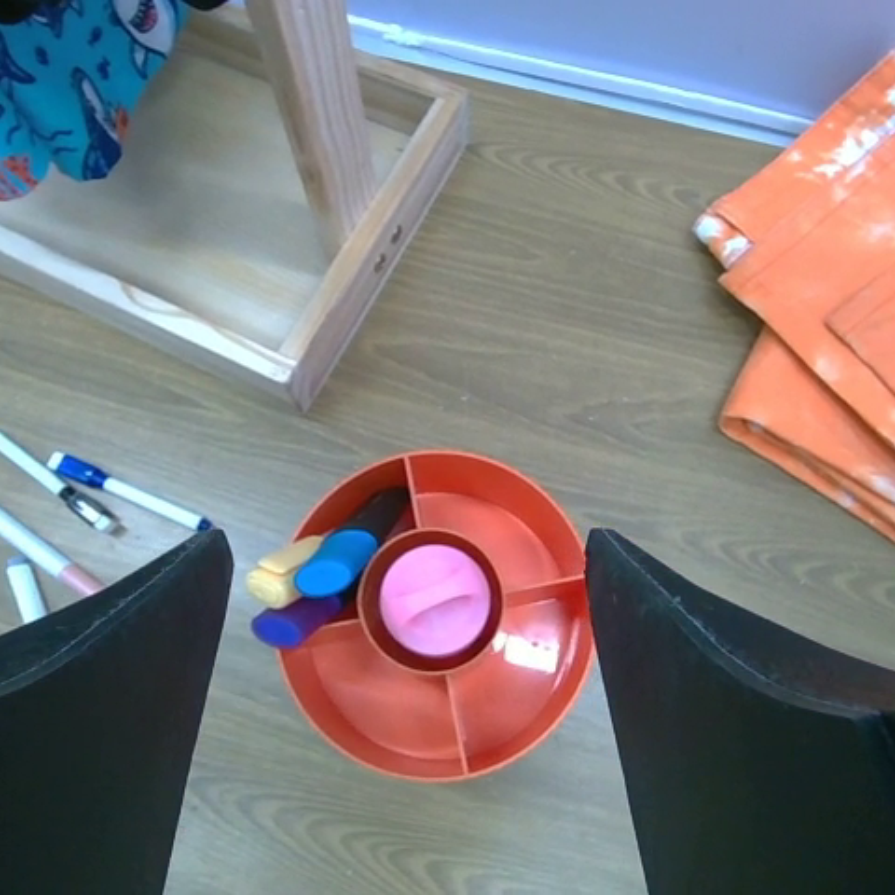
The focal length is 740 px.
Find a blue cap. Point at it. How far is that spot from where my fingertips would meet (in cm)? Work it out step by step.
Where the fingertips would meet: pixel (403, 548), depth ≈ 14.9 cm
Blue cap: pixel (289, 625), depth ≈ 30.8 cm
Forward = object depth - fingertip depth = 30.8 - 14.9 = 15.9 cm
Right of the fingertips ≈ -5.5 cm
Down from the fingertips ≈ 5.4 cm
Straight-line distance = √(forward² + right² + down²) = √(15.9² + (-5.5)² + 5.4²) = 17.7 cm
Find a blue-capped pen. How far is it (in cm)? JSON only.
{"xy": [66, 465], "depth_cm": 45.1}
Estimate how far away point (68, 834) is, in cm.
8.4
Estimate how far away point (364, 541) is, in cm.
31.4
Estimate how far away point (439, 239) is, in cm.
50.6
